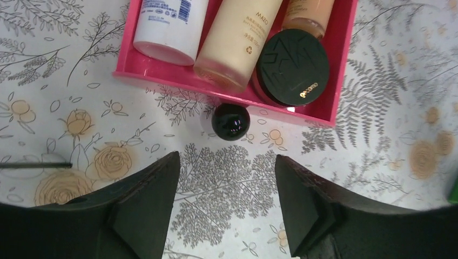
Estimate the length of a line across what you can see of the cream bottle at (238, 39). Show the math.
True size ≈ 3.9 cm
Edges: (211, 27), (261, 49)
Apparent size = √((261 - 211)² + (49 - 27)²) = 55 px
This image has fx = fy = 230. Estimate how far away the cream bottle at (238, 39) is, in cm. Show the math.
Distance from the camera = focal length × true size / apparent size = 230 × 3.9 / 55 = 16.3 cm
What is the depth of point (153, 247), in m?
0.101
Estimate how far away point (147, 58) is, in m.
0.184
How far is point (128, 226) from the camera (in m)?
0.076
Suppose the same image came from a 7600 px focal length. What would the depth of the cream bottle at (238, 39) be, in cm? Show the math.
Distance from the camera = focal length × true size / apparent size = 7600 × 3.9 / 55 = 538.9 cm
